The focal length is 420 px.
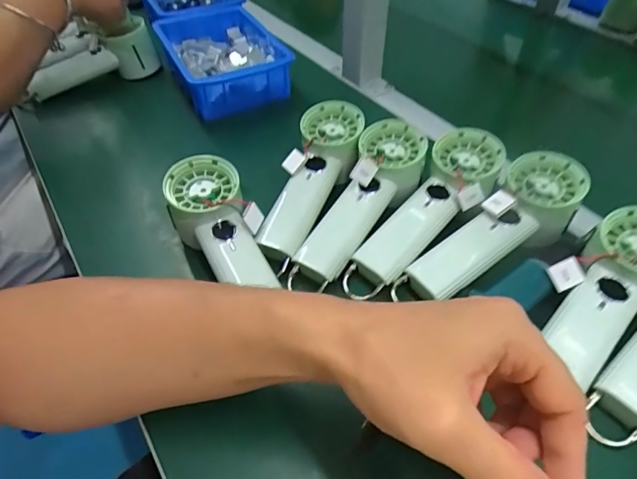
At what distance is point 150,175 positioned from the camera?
2.059 ft

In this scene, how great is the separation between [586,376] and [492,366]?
15.9 cm

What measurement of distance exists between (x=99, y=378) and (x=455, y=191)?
0.986 feet

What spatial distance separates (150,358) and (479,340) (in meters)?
0.171

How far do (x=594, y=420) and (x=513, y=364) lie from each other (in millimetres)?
154

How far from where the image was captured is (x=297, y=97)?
559 mm

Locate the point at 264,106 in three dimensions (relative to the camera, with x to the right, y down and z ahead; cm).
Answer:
(-7.1, -17.6, 55.6)

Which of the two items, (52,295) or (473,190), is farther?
(473,190)

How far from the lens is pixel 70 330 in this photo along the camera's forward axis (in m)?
0.233

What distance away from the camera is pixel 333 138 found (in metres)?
0.426

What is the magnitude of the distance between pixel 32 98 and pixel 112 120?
0.096 metres

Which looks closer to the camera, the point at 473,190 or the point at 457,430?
the point at 457,430

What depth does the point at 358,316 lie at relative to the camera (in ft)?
0.663

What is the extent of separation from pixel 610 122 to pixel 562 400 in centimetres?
76.7

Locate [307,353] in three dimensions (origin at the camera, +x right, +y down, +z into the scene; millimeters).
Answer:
(-5, 54, 200)

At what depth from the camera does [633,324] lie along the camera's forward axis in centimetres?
30.6

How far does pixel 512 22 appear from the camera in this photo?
1.151m

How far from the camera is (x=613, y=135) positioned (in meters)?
0.760

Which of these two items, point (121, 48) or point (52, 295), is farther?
point (121, 48)

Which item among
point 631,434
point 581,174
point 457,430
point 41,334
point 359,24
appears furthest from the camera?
point 359,24

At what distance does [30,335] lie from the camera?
23.8cm

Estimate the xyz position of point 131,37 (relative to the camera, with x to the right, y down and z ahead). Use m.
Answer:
(-0.235, -0.254, 0.529)

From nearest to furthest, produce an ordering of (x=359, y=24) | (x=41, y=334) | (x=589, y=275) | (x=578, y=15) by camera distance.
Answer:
(x=41, y=334), (x=589, y=275), (x=359, y=24), (x=578, y=15)
